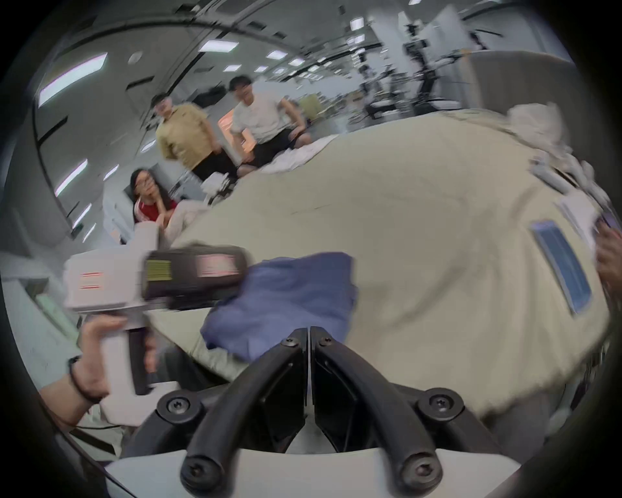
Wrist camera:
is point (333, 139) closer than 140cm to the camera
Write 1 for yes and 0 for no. 1
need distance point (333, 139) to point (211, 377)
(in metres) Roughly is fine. About 1.10m
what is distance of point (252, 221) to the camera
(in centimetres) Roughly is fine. About 54cm
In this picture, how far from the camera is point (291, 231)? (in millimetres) About 403mm
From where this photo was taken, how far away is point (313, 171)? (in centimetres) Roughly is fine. About 63cm
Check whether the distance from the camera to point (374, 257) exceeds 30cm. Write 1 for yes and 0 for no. 0
